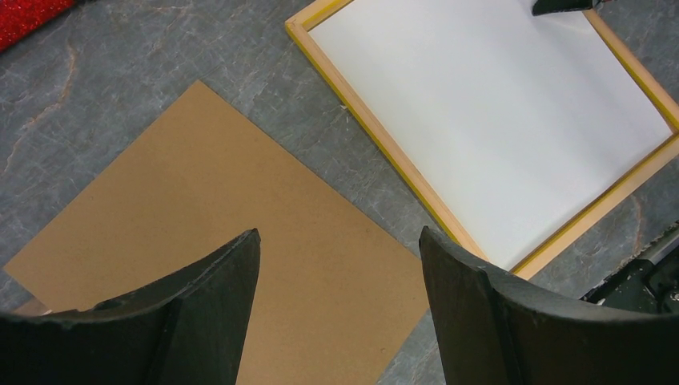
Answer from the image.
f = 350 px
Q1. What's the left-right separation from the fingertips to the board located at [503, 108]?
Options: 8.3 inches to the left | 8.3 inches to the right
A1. 8.3 inches to the right

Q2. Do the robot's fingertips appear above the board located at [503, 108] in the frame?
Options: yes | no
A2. no

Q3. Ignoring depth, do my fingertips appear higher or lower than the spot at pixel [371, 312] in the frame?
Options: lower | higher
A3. higher

